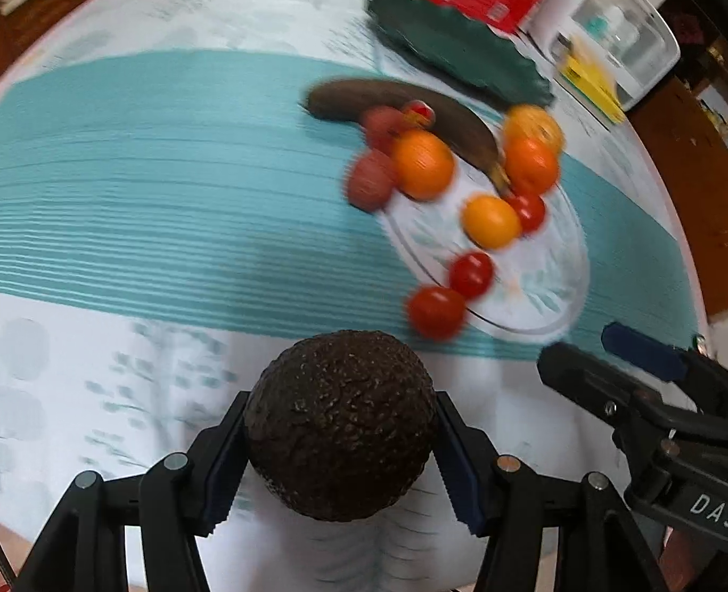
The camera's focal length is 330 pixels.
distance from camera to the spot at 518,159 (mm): 198
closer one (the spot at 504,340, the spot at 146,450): spot at 146,450
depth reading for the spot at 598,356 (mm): 205
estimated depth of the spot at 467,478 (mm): 71
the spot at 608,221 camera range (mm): 274
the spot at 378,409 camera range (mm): 79
